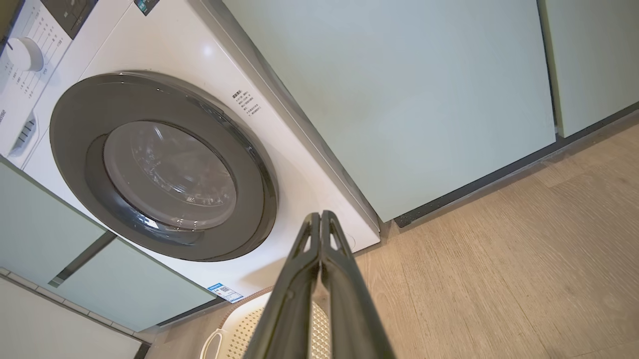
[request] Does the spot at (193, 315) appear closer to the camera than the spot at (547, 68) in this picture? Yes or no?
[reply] no
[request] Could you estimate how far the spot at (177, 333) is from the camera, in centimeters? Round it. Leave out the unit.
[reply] 104
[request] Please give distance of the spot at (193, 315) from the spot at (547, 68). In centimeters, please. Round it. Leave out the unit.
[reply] 142
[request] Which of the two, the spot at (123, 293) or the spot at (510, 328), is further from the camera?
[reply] spot at (123, 293)
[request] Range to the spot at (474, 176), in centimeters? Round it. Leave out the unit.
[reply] 56
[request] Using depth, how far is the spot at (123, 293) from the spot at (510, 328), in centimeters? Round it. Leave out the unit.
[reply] 116
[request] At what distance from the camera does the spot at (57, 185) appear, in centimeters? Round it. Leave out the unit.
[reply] 56
